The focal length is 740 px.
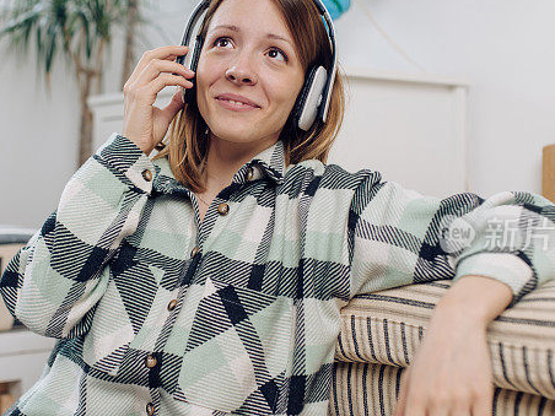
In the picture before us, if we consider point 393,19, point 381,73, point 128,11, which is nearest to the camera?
point 381,73

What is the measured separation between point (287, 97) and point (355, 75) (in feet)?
2.71

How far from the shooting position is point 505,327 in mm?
637

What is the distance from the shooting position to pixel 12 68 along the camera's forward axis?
2.70 metres

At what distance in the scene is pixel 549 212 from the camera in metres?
0.74

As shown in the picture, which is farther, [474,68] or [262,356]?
[474,68]

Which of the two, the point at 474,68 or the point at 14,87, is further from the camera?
the point at 14,87

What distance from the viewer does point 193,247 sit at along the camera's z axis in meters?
0.82

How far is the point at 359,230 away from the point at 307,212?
61 mm

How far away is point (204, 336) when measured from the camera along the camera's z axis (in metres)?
0.74

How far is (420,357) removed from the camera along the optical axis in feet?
2.07

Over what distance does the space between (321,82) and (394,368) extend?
0.35m

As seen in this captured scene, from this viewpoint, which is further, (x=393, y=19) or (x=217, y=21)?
(x=393, y=19)

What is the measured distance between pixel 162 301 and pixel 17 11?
2.06 metres

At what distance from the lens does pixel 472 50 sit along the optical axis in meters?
1.92

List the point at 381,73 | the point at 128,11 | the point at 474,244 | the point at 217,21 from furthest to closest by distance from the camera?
the point at 128,11, the point at 381,73, the point at 217,21, the point at 474,244

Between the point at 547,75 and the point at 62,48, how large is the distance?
5.87ft

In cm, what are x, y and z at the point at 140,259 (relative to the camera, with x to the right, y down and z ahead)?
(-15, 6, 82)

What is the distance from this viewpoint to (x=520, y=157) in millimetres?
1845

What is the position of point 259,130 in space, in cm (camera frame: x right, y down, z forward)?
(-2, -9, 86)

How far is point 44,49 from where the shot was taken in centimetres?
270

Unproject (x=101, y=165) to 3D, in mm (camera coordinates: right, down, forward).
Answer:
(-199, -49, 823)

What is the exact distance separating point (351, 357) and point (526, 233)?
0.21 meters
